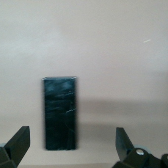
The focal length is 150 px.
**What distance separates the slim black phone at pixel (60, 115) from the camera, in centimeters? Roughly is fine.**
around 32 cm

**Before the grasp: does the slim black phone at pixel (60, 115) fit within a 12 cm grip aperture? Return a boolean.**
true

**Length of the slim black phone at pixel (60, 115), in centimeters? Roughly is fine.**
around 16 cm

